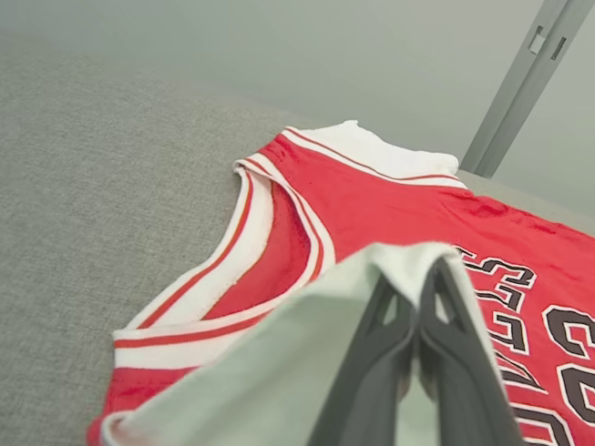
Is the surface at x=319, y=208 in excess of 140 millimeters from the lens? yes
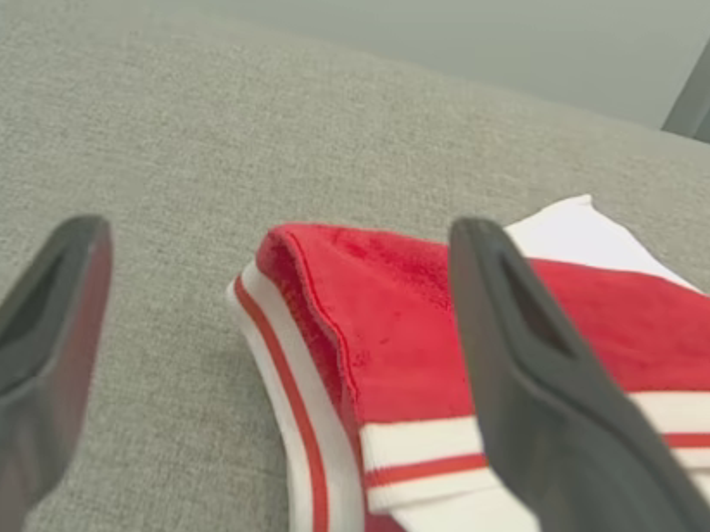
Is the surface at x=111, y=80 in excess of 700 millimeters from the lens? no
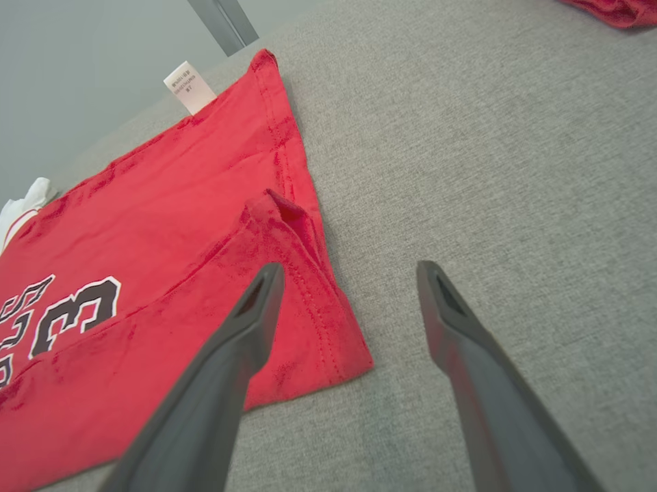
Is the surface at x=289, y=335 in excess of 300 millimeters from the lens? no
